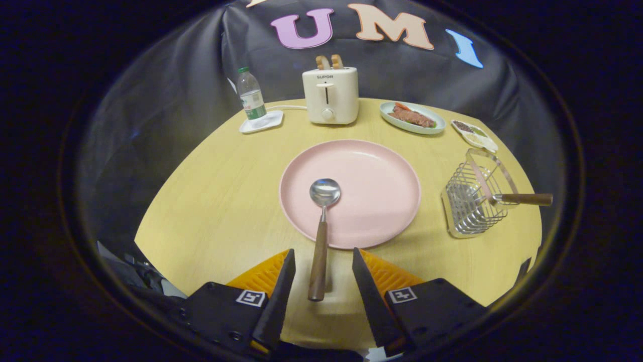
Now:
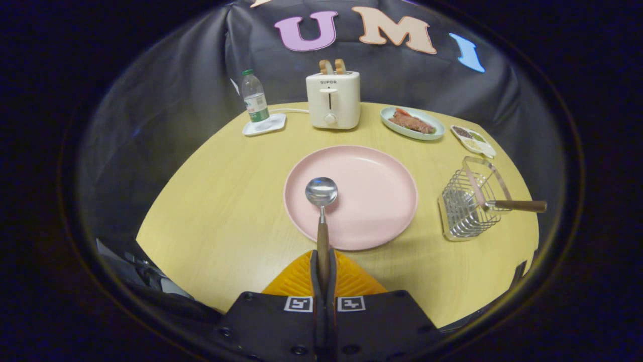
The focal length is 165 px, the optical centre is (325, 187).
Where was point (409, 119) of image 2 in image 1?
[409, 113]
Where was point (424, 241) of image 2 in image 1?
[428, 237]
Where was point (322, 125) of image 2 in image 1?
[319, 120]
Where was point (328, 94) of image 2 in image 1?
[325, 89]
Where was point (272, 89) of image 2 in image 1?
[269, 87]
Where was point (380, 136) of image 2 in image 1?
[379, 131]
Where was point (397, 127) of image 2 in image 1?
[397, 121]
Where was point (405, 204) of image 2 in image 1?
[407, 199]
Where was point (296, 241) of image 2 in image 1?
[292, 240]
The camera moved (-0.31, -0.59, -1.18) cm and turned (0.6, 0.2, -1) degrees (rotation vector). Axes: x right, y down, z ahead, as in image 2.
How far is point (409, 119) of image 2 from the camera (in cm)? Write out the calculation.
In image 1: (409, 113)
Lens distortion: too large to triangulate
Depth: about 38.2 cm
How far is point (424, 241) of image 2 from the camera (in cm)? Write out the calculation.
In image 1: (428, 237)
Lens distortion: too large to triangulate
Depth: about 19.5 cm
